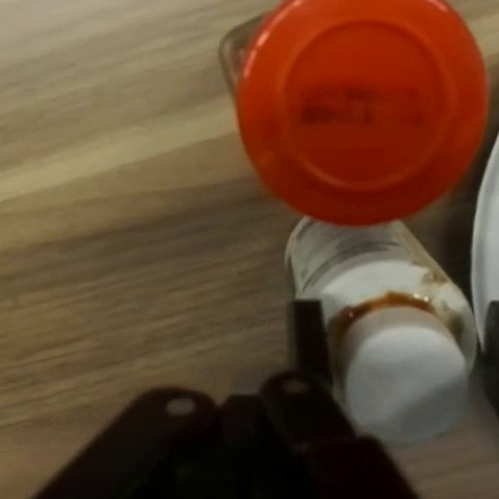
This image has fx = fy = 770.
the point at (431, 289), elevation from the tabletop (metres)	0.077
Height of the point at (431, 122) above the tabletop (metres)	0.107
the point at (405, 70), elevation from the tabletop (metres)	0.108
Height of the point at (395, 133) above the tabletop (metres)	0.108
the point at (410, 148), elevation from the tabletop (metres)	0.108
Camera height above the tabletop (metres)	0.239
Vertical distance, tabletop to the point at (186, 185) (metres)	0.000
